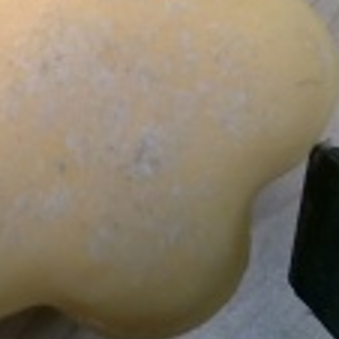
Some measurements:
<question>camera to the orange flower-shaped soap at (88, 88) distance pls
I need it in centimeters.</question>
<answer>7 cm</answer>
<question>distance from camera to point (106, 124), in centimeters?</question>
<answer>7 cm</answer>
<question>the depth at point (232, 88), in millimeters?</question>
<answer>79 mm</answer>
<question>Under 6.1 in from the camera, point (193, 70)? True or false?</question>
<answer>True</answer>
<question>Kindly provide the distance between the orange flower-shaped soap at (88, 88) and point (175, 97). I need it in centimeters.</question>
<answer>1 cm</answer>
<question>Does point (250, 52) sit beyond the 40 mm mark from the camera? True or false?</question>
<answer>True</answer>
